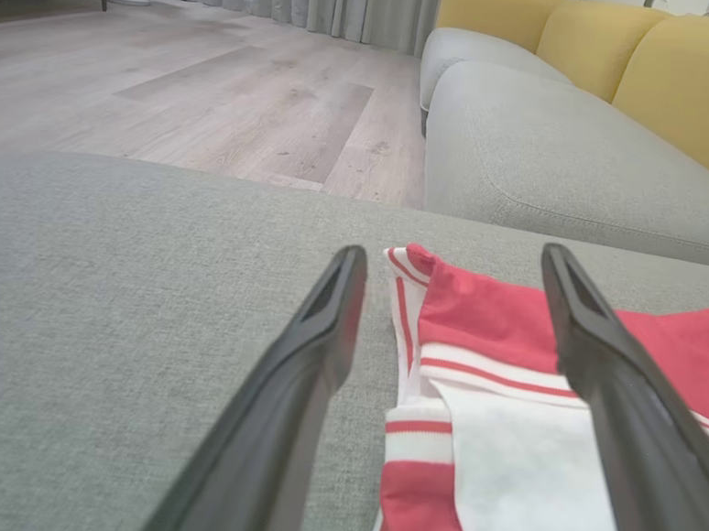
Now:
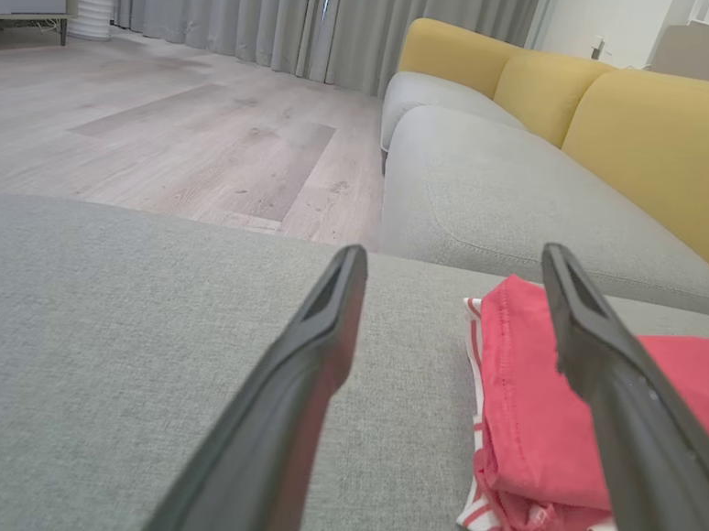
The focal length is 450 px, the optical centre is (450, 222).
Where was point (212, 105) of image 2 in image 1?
[251, 67]
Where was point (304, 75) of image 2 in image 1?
[340, 35]
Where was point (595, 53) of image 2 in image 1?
[648, 0]
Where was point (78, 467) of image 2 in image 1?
[121, 457]
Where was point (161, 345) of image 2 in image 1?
[210, 313]
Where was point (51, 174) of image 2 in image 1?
[99, 138]
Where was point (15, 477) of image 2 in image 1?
[49, 469]
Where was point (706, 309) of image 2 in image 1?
out of view
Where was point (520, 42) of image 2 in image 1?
out of view
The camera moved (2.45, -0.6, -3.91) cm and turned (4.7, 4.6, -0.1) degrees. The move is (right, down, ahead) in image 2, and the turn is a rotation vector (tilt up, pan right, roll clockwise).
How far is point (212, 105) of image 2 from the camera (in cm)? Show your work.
In image 1: (251, 67)
Lens distortion: small
Corrected for the turn = (251, 67) rotated by (-4.7, -4.6, 0.1) degrees = (212, 102)
Disparity in y = 102 - 105 = -3 px, too small to triangulate
Estimated depth ≈ 205.0 cm
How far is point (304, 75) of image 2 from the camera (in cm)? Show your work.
In image 1: (340, 35)
Lens distortion: small
Corrected for the turn = (340, 35) rotated by (-4.7, -4.6, 0.1) degrees = (305, 73)
Disparity in y = 73 - 75 = -2 px, too small to triangulate
Estimated depth ≈ 343.2 cm
